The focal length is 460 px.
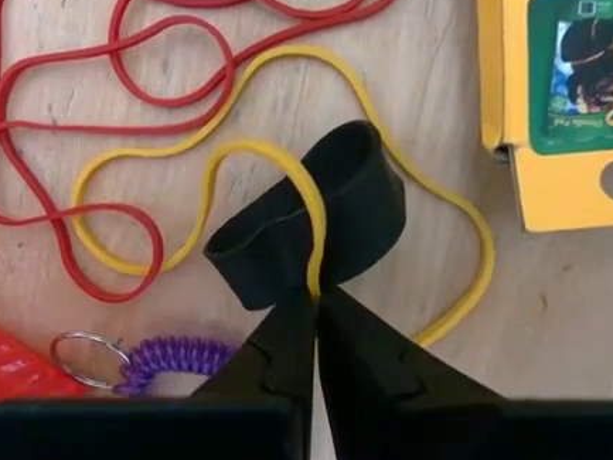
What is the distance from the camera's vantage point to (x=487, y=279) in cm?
12.0

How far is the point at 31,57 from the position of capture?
120 millimetres

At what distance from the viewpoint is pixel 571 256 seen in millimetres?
119

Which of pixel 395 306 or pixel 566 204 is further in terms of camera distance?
pixel 395 306

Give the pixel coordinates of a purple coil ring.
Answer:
(166, 360)

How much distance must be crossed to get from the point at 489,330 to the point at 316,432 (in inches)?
2.11

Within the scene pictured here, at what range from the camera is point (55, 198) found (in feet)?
0.413

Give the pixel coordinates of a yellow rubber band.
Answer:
(487, 248)

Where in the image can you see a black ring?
(357, 193)

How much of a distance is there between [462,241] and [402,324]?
0.027 m

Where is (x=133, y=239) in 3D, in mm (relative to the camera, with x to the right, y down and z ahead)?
(-49, 3, 125)

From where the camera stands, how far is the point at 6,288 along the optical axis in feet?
0.422

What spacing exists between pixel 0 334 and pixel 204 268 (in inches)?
2.53

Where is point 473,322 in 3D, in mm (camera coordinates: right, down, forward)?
(43, 24, 122)

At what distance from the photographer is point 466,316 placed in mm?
122

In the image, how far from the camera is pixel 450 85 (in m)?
0.117

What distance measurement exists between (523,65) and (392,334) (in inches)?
2.55

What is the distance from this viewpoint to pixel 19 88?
12.4 centimetres
